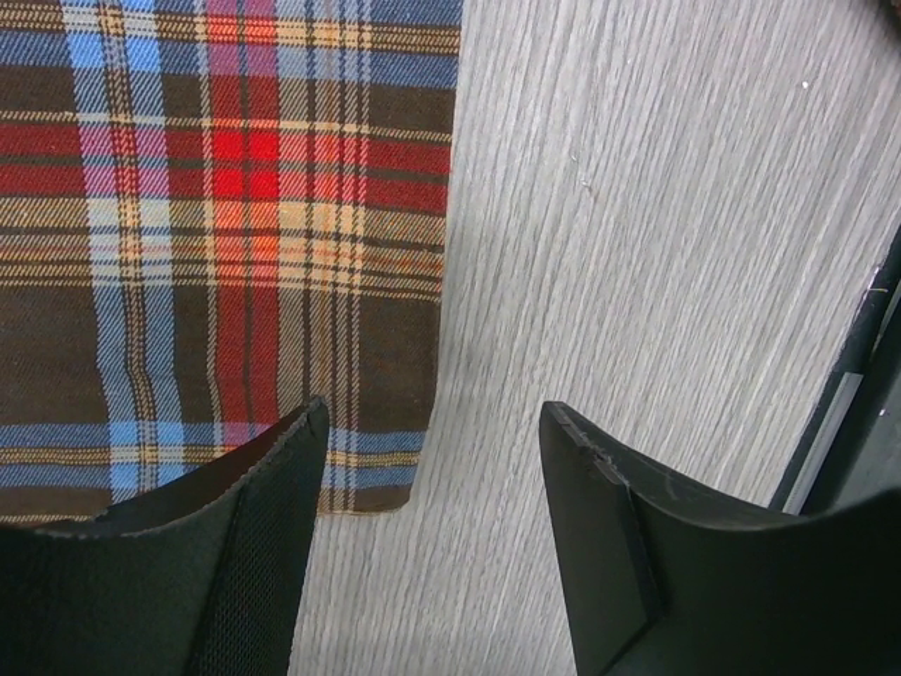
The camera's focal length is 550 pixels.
Input: What's the camera's distance to the plaid cloth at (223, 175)? Give it in mm. Roughly is fine. Spell it out.
Output: One hundred forty-five millimetres.
Input: Does the ray from the fingers go within 40 millimetres of the plaid cloth? (Y/N)
Output: N.
